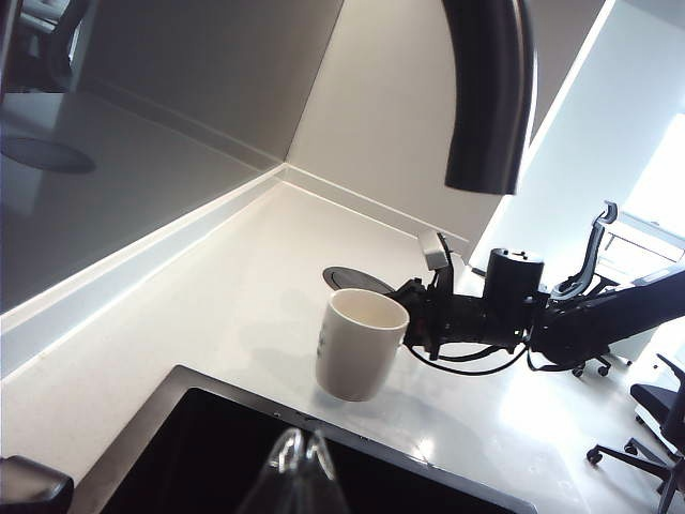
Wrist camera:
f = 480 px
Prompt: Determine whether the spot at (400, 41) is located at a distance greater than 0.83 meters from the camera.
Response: yes

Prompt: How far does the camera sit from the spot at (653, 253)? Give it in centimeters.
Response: The depth is 386.6 centimeters.

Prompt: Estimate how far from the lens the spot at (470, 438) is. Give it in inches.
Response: 22.8 inches, roughly.

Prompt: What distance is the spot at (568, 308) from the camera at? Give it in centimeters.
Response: Depth: 56.2 centimeters.

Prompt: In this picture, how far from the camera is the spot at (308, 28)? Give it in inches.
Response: 39.1 inches or so.

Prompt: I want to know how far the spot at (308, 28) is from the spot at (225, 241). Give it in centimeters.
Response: Estimated: 48.5 centimeters.

